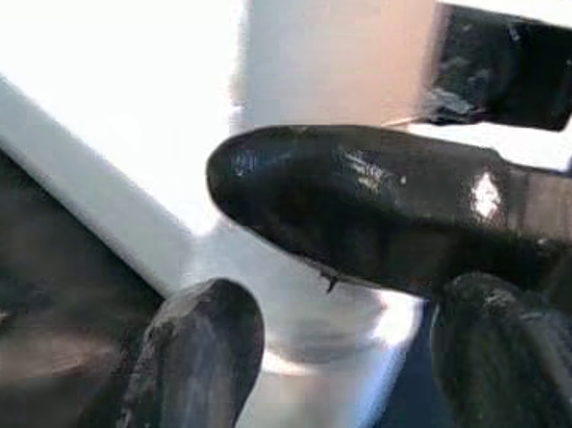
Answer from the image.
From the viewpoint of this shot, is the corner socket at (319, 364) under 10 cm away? No
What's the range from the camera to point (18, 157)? Around 24.3 cm
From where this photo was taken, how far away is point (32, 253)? Around 20.5 cm
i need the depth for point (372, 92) Around 11.4 cm
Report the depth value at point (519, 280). Around 10.8 cm
